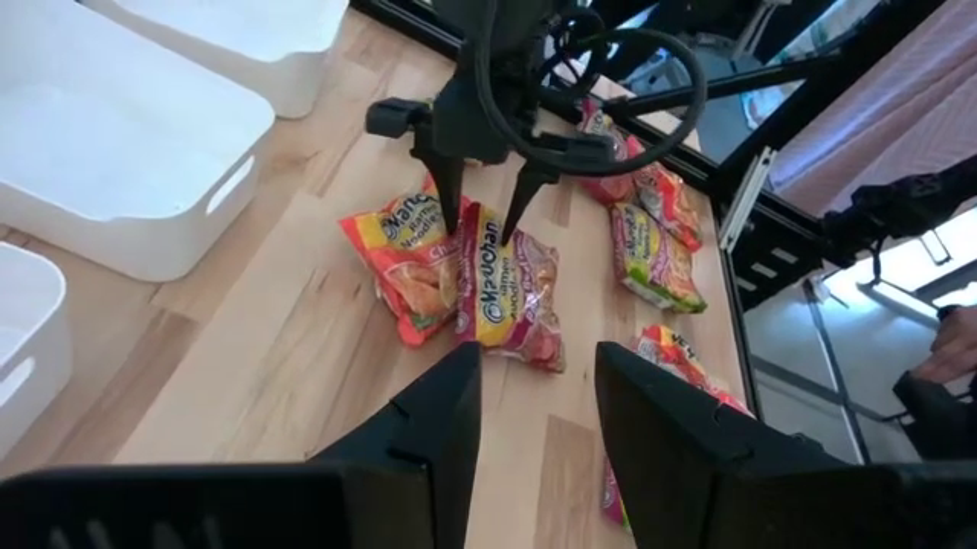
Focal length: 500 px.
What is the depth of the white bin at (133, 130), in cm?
35.1
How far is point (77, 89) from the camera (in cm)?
37.4
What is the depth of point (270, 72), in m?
0.423
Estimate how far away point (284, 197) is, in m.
0.421
